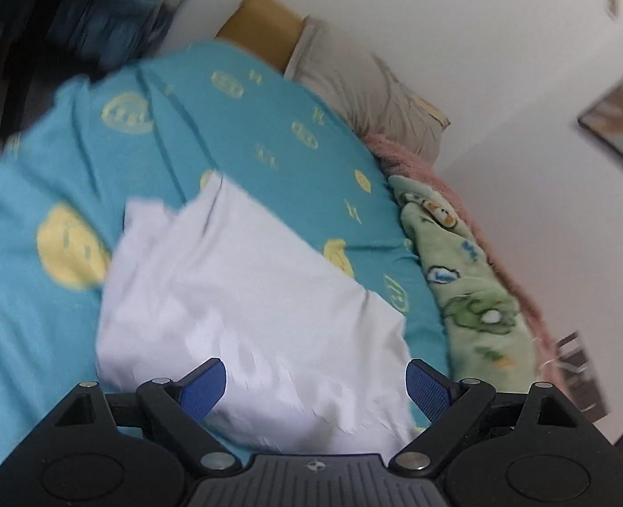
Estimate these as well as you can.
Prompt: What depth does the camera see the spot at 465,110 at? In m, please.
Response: I'd estimate 1.239 m.

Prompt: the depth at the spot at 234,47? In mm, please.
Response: That's 752 mm.

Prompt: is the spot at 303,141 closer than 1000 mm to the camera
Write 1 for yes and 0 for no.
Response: 1

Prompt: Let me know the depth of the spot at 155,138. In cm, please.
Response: The camera is 33.2 cm from the spot at 155,138.

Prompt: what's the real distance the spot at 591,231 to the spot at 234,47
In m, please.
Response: They're about 1.131 m apart.

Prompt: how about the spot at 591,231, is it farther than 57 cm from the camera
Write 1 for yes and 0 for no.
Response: 1

